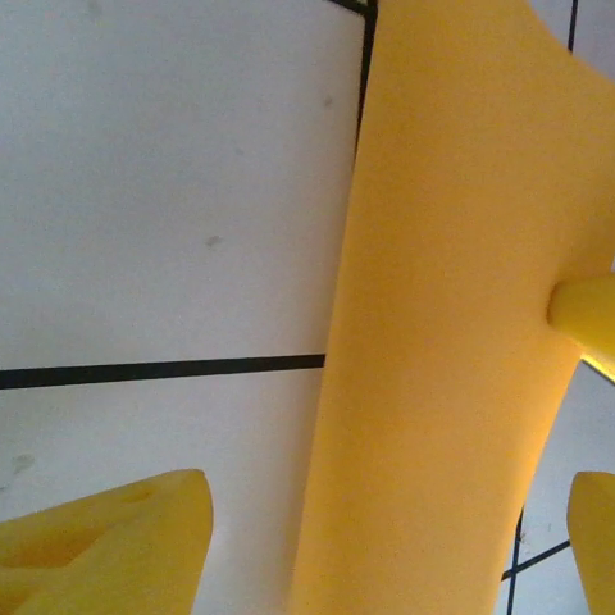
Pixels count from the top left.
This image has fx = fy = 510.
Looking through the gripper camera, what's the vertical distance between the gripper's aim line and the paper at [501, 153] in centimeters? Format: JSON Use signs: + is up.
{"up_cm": 4.7}

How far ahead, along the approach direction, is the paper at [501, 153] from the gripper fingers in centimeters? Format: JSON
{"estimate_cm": 8.8}

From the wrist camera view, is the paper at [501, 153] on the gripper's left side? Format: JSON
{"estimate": false}

